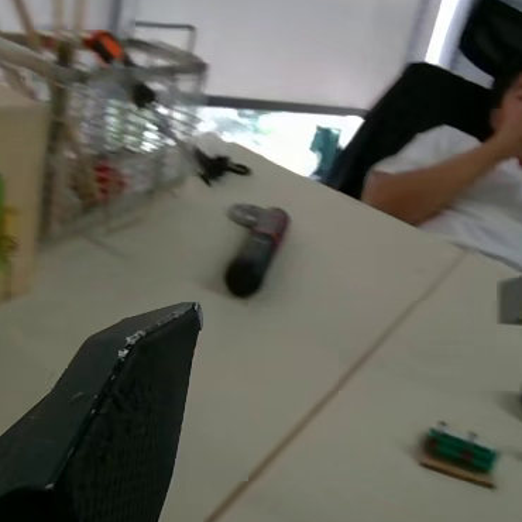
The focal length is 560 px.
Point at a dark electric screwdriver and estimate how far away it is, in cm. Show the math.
Location: (246, 274)
Endpoints: (243, 244), (273, 259)
Span in pixels = sqrt((273 - 243)^2 + (259 - 244)^2) = 34 px
Actual span ≈ 2.8 cm
Depth = focal length * actual span / span in pixels = 560 * 2.8 / 34 = 46.1 cm
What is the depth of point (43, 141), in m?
0.335
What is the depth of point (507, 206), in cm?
102.2
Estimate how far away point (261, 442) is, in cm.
31.8
